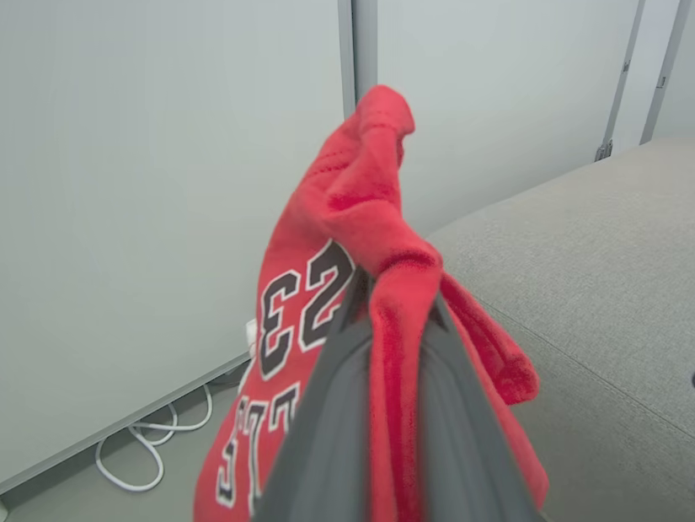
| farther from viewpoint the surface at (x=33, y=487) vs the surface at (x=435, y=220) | The surface at (x=435, y=220) |
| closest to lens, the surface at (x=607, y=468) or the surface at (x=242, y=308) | The surface at (x=607, y=468) |
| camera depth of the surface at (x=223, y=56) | 22 inches |
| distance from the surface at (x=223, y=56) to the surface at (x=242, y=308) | 16 inches |
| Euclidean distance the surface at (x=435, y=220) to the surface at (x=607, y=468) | 27 inches |
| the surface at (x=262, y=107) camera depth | 25 inches |
